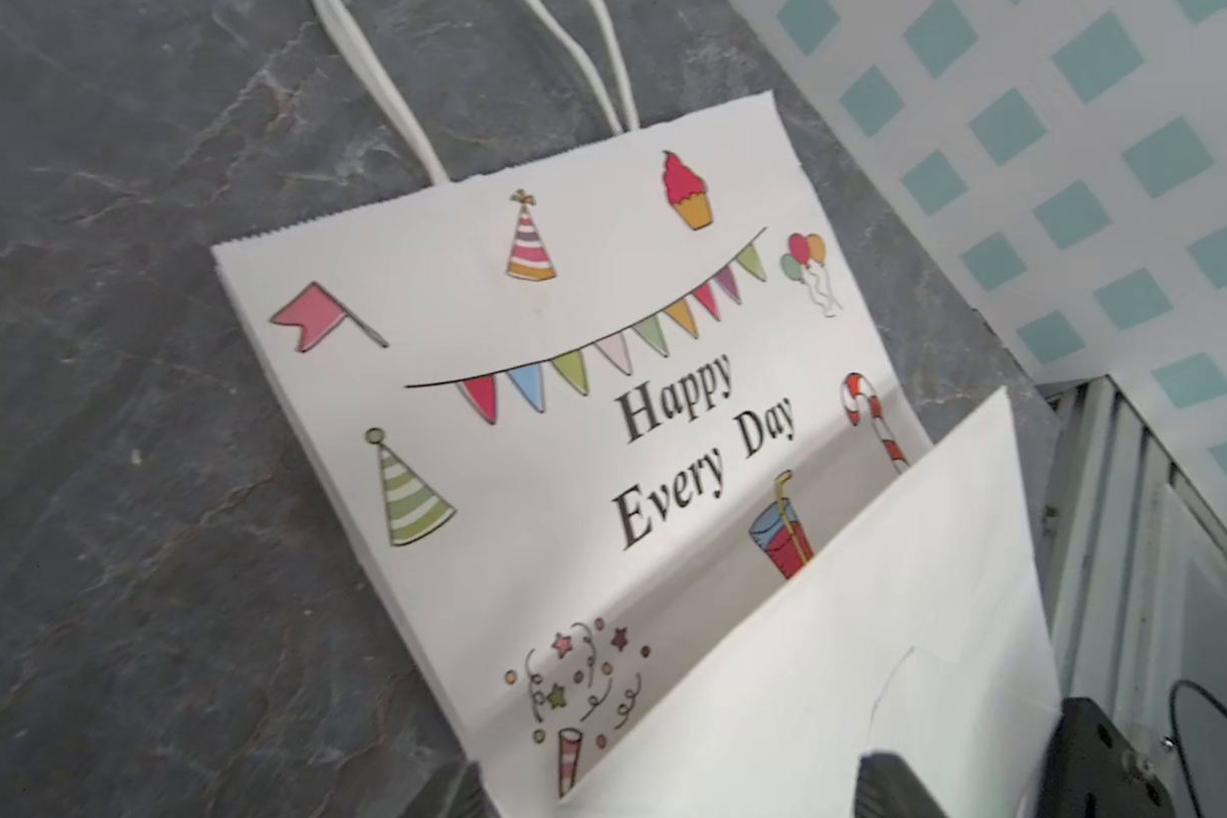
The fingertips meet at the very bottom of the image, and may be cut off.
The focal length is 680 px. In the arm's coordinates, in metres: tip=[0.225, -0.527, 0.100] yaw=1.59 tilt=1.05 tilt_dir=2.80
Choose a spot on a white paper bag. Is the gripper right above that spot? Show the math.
White paper bag: pixel (579, 367)
Going straight down, the gripper lands at: (474, 801)
Error right in the image ≈ 0.015 m
Error up in the image ≈ 0.109 m
Image right, in the arm's axes = (cos(yaw), sin(yaw)) = (cos(1.59), sin(1.59)) = (-0.019, 1.000)
Image up, in the arm's axes = (-sin(yaw), cos(yaw)) = (-1.000, -0.019)
Move = error right · image right + error up · image up = 0.015 · (-0.019, 1.000) + 0.109 · (-1.000, -0.019) = (-0.109, 0.013) m
Goal = tip + move = (0.225, -0.527) + (-0.109, 0.013) = (0.116, -0.514) m
Length of the move = √((-0.109)² + 0.013²) = 0.110 m
Lined up (within 0.02 m)? 0.110 ≥ 0.02, so no
